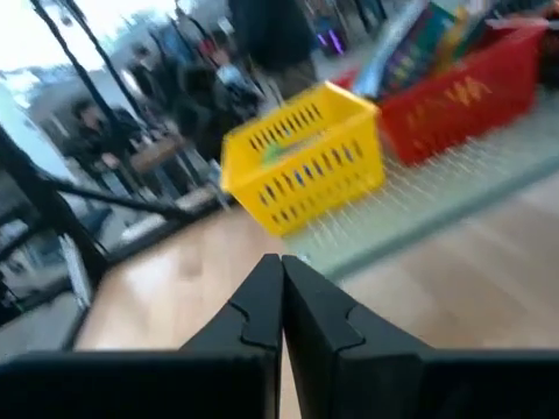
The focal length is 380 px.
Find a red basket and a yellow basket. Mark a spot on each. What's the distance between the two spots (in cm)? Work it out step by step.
Red basket: pixel (468, 100), depth: about 24.7 cm
Yellow basket: pixel (288, 191), depth: about 26.0 cm
Gap in the image plane: about 13.2 cm
Depth gap = 26.0 - 24.7 = 1.3 cm
Total distance = sqrt(gap in the image plane^2 + depth gap^2) = sqrt(13.2^2 + 1.3^2) = 13.3 cm
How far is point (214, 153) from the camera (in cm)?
72.7
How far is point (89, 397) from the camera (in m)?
0.034
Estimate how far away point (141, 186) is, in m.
2.174
